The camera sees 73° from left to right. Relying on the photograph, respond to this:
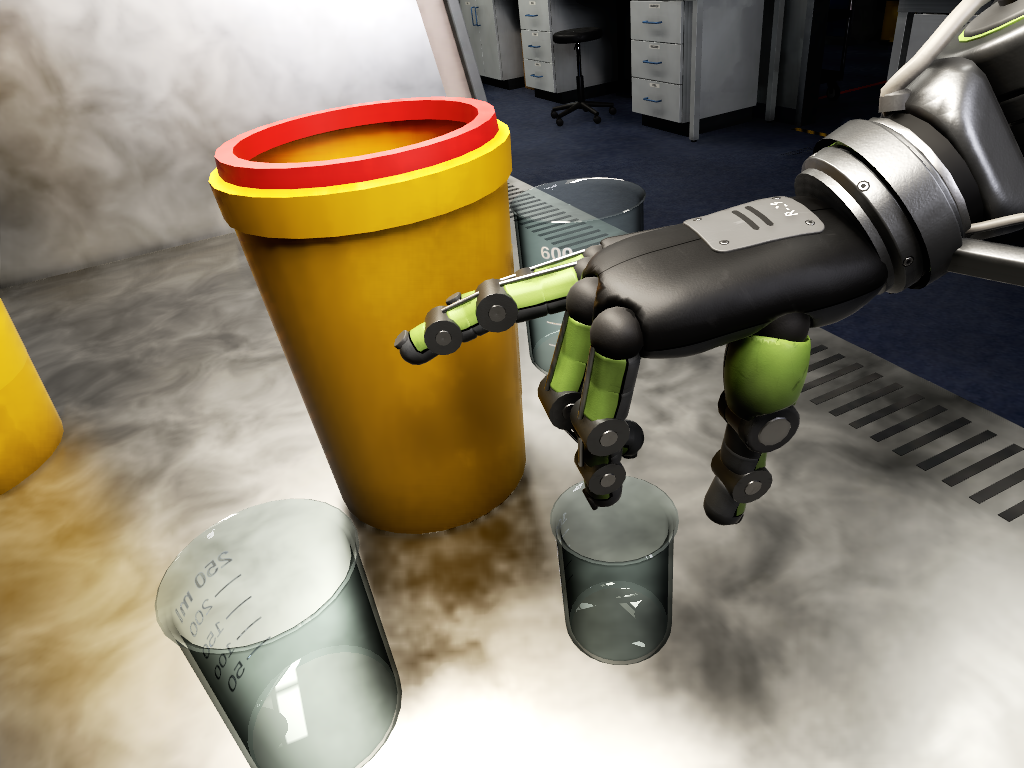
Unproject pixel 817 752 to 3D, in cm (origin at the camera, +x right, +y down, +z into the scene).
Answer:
(11.9, 14.4, 26.8)

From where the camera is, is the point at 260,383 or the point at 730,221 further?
the point at 260,383

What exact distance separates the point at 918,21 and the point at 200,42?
255.4 centimetres

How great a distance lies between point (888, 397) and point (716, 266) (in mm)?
292

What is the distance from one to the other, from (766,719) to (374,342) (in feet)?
0.766

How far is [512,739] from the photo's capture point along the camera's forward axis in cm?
28.6

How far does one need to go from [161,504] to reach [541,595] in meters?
0.262

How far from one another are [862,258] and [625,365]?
88 millimetres

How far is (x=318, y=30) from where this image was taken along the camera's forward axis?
844mm

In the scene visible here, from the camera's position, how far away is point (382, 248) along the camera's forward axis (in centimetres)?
29.4

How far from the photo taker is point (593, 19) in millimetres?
5134

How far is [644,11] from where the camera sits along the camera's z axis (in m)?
4.009

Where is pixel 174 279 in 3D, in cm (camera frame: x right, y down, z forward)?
(-38.6, -11.9, 78.5)

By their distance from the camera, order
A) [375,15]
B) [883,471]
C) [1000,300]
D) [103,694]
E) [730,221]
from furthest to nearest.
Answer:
[1000,300] > [375,15] > [883,471] > [103,694] > [730,221]

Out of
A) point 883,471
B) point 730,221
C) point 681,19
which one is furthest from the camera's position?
point 681,19

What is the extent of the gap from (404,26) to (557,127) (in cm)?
406.9

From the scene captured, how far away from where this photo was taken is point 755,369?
237mm

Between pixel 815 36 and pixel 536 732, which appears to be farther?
pixel 815 36

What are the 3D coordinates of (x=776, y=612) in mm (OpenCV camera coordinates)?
(125, 108, 324)

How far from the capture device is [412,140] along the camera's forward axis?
397 mm

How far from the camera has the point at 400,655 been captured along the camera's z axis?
1.073ft

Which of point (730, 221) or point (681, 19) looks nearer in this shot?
point (730, 221)

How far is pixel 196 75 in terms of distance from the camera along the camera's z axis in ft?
2.661
